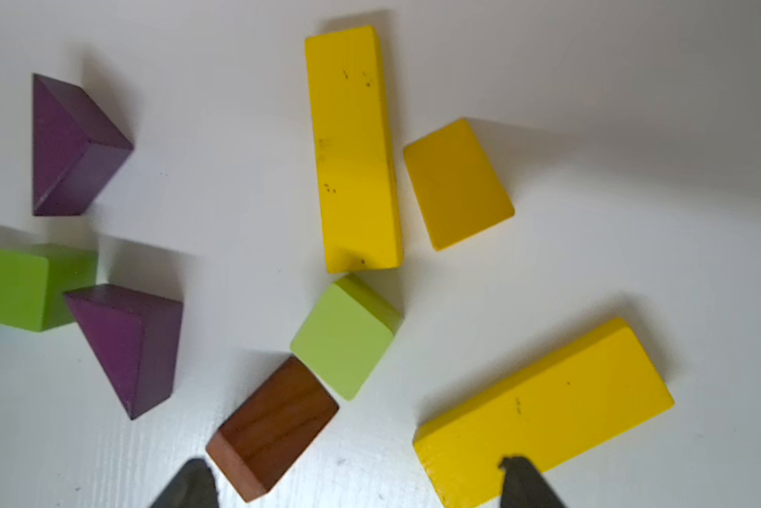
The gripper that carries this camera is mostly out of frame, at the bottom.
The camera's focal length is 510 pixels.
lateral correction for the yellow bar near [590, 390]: Right.
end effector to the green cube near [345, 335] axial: 0.087 m.
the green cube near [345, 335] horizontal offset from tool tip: Left by 0.003 m.
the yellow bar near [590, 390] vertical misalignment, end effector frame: Down by 0.053 m.
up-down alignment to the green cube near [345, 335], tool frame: Down by 0.040 m.
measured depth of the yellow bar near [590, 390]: 0.185 m.
